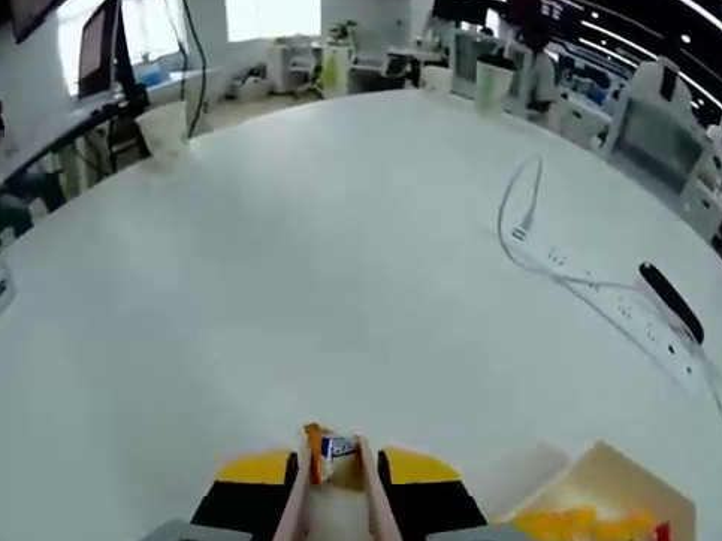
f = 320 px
Distance of point x=392, y=82 relative to point x=232, y=272? Answer in cm. Digits only.
=> 388.0
For this image, is point x=96, y=227 less than 19 centimetres away from the camera? Answer yes or no.
=> No
how far past point x=404, y=342 is point x=232, y=272, depth-wise
Answer in cm. Digits only.
=> 3.5
How far off is point x=392, y=82 from whoever took this picture? Answer in cm. Digits only.
=> 332.2
Pick the nearer of point x=241, y=100 and point x=105, y=105.
=> point x=105, y=105
Find the real distance, not the image one, between point x=404, y=342 and point x=456, y=239. Answer in cm. Digits only.
=> 11.7
